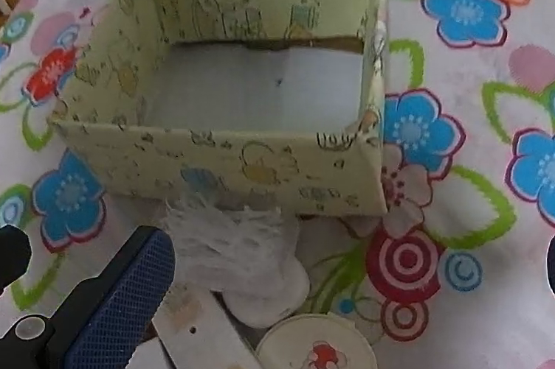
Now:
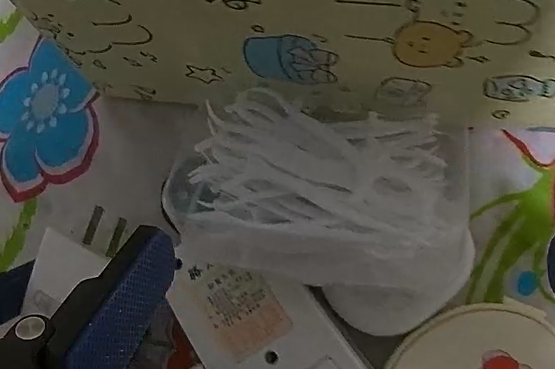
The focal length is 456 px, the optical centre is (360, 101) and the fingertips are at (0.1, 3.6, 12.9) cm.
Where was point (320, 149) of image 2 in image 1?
[218, 223]
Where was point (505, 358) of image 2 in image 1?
[327, 346]
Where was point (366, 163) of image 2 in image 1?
[239, 231]
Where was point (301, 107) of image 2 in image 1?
[213, 202]
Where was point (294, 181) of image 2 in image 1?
[204, 238]
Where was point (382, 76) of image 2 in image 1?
[249, 187]
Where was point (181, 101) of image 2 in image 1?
[152, 197]
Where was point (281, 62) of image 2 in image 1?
[199, 179]
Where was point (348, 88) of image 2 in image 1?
[234, 192]
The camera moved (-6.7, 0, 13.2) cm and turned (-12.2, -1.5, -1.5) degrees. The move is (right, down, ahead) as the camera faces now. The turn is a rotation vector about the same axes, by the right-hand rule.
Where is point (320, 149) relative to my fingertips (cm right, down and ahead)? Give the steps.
Match in image 1: (218, 223)
Lens distortion: too large to triangulate
Depth by eye ≈ 13.4 cm
Right of the camera = (x - centre x) × depth / focal length = (320 - 360) × 13.4 / 456 = -1.2 cm
Down from the camera = (y - centre y) × depth / focal length = (149 - 101) × 13.4 / 456 = 1.4 cm
Offset = (right, down, depth) - fingertips = (-1.2, 1.4, 13.4) - (0.1, 3.6, 12.9) = (-1.3, -2.2, 0.5) cm
Would closing now pinch that exact spot? no
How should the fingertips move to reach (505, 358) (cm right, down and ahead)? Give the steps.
Match in image 1: (327, 346)
Lens distortion: too large to triangulate
Depth by eye ≈ 13.4 cm
Right of the camera ≈ 5.0 cm
Down from the camera ≈ 8.9 cm
Offset = (right, down, depth) - fingertips = (5.0, 8.9, 13.4) - (0.1, 3.6, 12.9) = (4.9, 5.3, 0.5) cm
Would closing now pinch that exact spot? no
